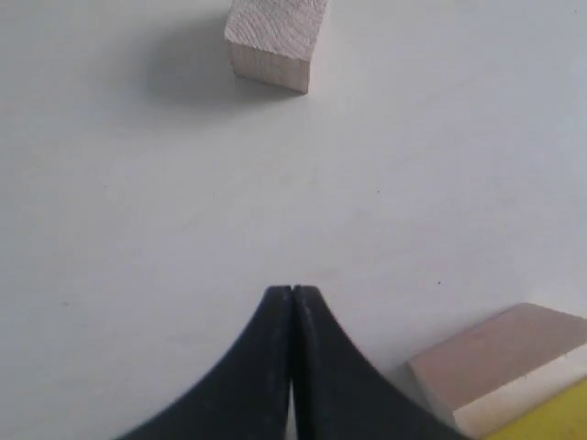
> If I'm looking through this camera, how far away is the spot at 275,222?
Looks like 27.9 cm.
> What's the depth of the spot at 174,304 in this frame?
Around 27.4 cm.
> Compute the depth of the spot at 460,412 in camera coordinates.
Its depth is about 19.1 cm.
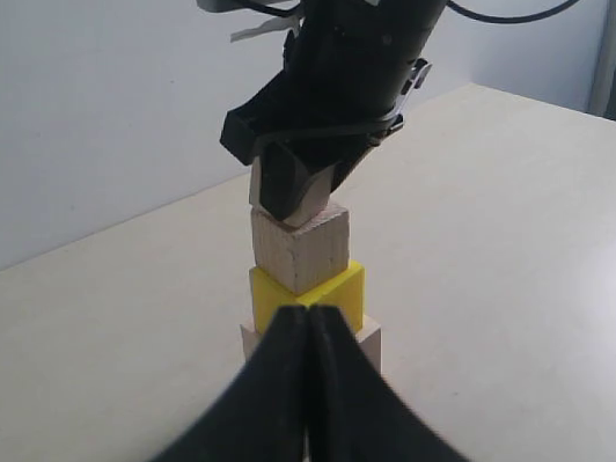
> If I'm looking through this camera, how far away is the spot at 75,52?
Looks like 61.6 cm.
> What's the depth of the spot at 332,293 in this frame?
Around 39.8 cm.
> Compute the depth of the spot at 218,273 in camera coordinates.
Its depth is about 64.6 cm.
